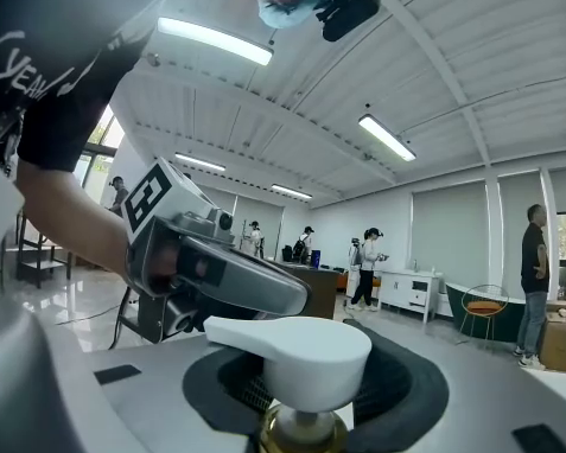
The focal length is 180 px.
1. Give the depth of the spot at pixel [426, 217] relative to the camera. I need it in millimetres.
Approx. 3211 mm.
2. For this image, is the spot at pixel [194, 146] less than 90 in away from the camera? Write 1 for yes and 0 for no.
0
